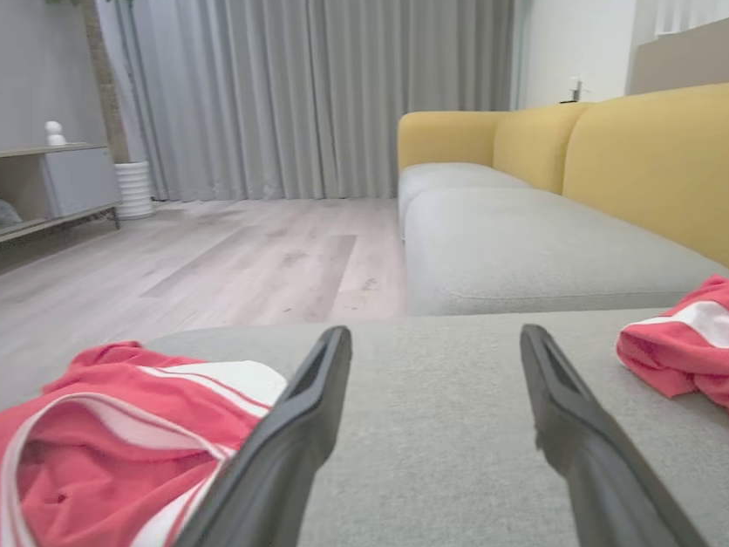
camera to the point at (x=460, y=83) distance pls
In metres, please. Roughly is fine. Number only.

3.5

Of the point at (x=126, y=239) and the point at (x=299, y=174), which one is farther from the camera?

point at (x=299, y=174)

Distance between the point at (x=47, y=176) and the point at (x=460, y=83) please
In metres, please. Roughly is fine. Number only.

2.8

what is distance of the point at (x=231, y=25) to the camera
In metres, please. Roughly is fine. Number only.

3.5

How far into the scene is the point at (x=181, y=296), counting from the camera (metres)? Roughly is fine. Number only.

1.7

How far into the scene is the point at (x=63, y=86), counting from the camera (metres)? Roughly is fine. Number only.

2.9

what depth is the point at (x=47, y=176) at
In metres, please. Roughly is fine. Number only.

2.3

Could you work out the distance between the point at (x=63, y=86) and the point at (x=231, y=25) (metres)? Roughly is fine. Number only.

1.2

